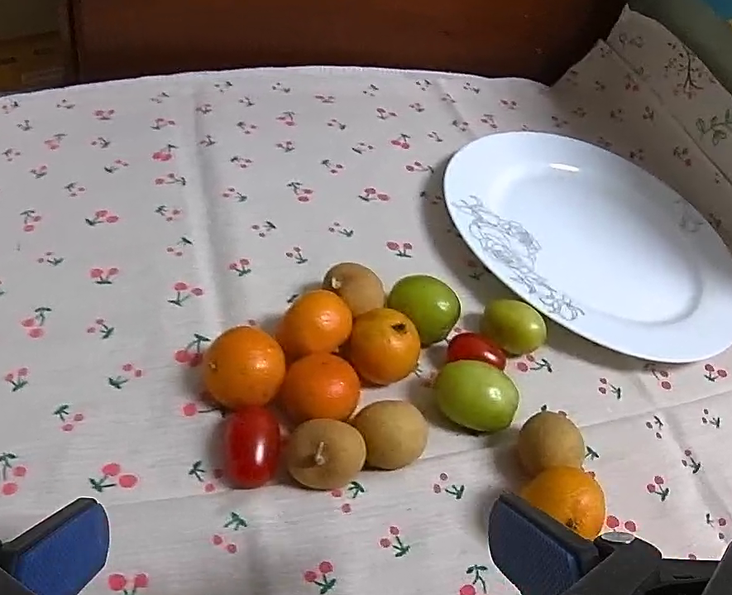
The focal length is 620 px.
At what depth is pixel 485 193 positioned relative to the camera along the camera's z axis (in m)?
0.367

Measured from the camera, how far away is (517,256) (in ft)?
1.088

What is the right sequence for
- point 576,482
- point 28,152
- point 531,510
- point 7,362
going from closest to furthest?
point 531,510
point 576,482
point 7,362
point 28,152

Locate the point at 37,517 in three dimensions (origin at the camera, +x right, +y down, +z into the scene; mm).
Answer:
(-119, 79, 191)

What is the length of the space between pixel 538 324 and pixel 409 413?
0.296ft

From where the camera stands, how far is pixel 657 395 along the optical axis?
0.948 feet

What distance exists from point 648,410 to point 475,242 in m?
0.124

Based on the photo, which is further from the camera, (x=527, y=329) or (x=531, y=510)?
(x=527, y=329)

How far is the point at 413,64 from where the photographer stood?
1.609ft

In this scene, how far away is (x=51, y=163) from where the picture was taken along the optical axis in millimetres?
335

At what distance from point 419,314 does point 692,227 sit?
0.245 meters

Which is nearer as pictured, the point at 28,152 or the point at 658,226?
the point at 28,152

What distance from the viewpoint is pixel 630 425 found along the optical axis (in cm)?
27.1

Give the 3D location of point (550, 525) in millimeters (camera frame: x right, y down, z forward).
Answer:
(38, 44, 113)

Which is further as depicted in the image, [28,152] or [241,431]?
[28,152]

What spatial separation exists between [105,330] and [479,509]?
178mm

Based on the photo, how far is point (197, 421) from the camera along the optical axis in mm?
234

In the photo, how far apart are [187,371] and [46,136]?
0.217 meters

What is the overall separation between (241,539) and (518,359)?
0.156m

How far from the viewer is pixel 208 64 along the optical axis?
0.451m

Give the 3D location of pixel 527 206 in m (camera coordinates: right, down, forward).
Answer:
(0.101, -0.058, 0.376)

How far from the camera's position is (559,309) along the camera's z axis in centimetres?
29.7

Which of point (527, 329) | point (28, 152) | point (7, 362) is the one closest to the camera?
point (7, 362)
